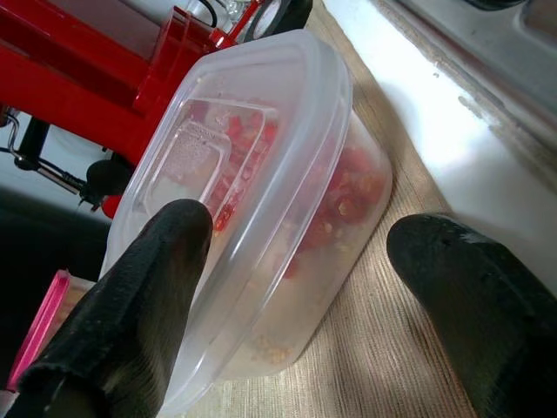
**Question:** How far does the camera sit from the surface at 367,332?
**Answer:** 0.115 m

**Question:** I want to know how far the surface at 187,33 is from the surface at 367,332.
**Answer:** 0.376 m

**Question:** How far off is the surface at 473,206 from whoever took this picture?
**Answer:** 0.101 m

**Question:** How far away from the viewer does the surface at 319,99 sit?
**Answer:** 0.094 m

**Question:** Estimate the distance between the camera and the surface at 149,153.
**Answer:** 0.230 m

**Question:** How much is the distance from the surface at 319,99 to the surface at 149,153?
**Answer:** 0.167 m

**Question:** please estimate depth for the surface at 404,230
**Answer:** 0.098 m

**Question:** Tell me how far into the scene the surface at 238,393 sits, measured from the camera.
**Answer:** 0.160 m

